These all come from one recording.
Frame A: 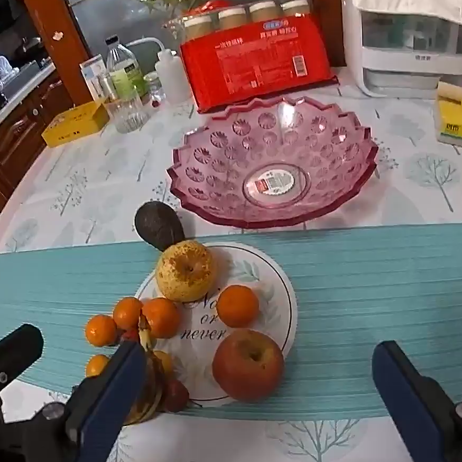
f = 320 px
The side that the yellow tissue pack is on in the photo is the left.
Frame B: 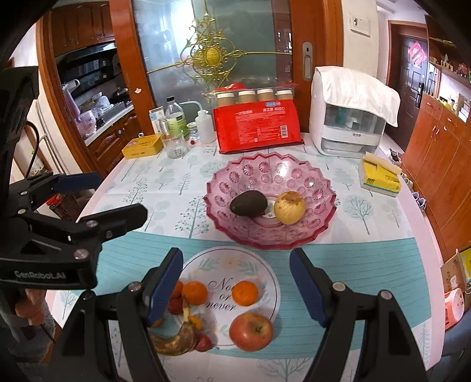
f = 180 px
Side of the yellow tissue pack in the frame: right.
